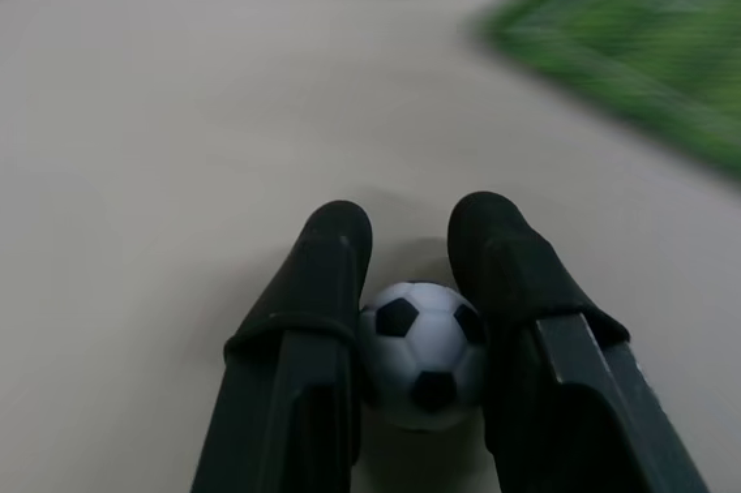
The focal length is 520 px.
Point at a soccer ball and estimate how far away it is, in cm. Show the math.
Position in the image: (419, 351)
Edge pixels: (423, 282), (423, 429)
Size in pixels = 429 - 282 = 147 px
Actual size ≈ 2.1 cm
Distance from the camera = focal length · actual size / size in pixels = 520 · 2.1 / 147 = 7.4 cm
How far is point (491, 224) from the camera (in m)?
0.08
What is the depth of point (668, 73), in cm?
14.3
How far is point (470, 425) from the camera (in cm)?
8.2
